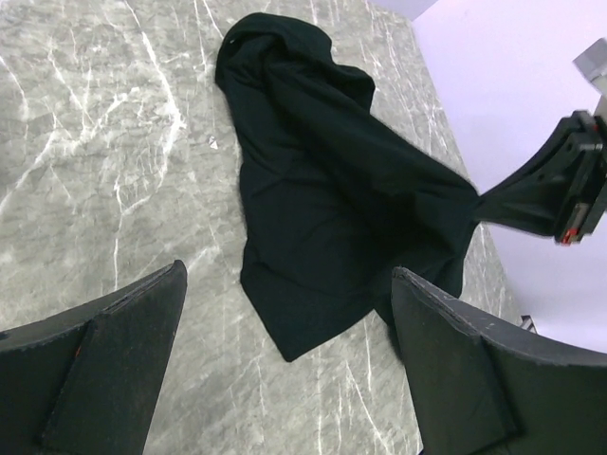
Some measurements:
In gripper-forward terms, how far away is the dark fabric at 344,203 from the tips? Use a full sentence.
For the fingertips to be even with the dark fabric at 344,203, the arm must advance 0.24 m.
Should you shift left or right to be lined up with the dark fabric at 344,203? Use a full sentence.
To grasp the dark fabric at 344,203, the jaws have to slide right.
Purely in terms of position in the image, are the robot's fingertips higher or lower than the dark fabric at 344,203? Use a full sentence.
The robot's fingertips are lower in the image.
